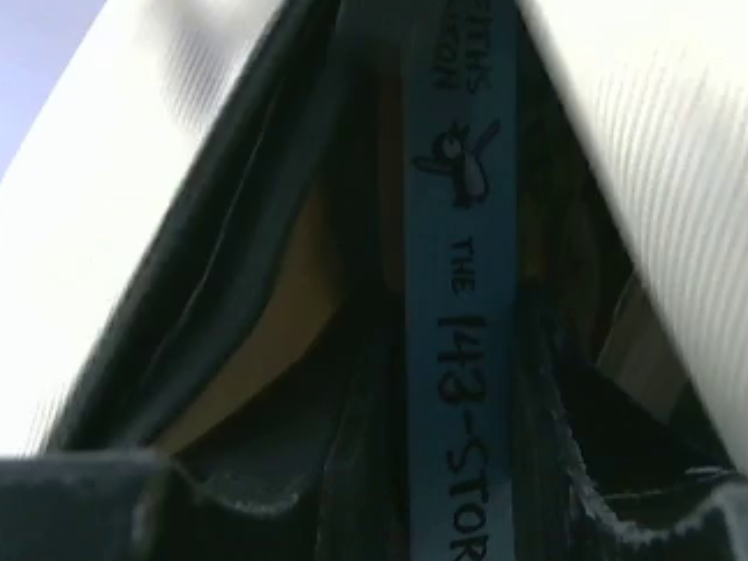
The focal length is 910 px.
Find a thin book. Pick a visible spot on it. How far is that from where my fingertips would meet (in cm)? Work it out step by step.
Where the fingertips would meet: pixel (457, 303), depth ≈ 14.9 cm
Thin book: pixel (452, 295), depth ≈ 12.2 cm
Ahead = object depth − fingertip depth = 12.2 − 14.9 = -2.7 cm
Right of the fingertips ≈ 0.0 cm
Down from the fingertips ≈ -0.4 cm
Straight-line distance = √(ahead² + right² + down²) = √((-2.7)² + 0.0² + (-0.4)²) = 2.7 cm
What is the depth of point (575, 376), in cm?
10.1
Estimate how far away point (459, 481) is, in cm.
12.2
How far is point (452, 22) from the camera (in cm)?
12.5
